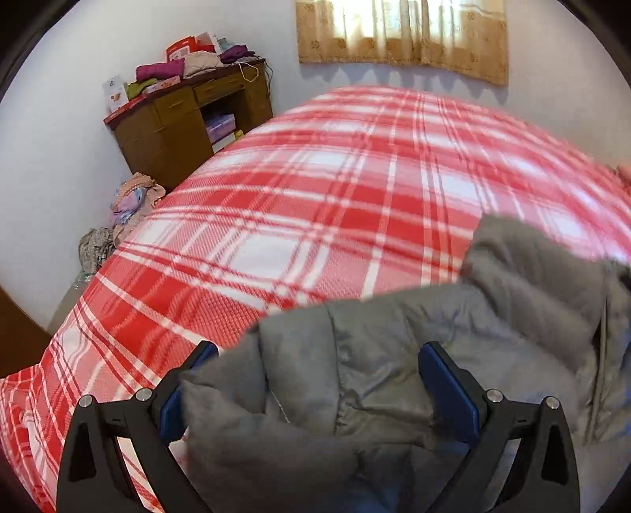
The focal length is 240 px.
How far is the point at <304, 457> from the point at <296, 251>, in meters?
approximately 0.140 meters
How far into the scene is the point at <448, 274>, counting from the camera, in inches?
approximately 6.2 inches
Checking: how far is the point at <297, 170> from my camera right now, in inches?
approximately 10.5 inches
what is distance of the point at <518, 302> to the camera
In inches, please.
approximately 4.0 inches
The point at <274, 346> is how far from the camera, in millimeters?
approximately 103 millimeters
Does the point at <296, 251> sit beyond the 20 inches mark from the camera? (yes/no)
no
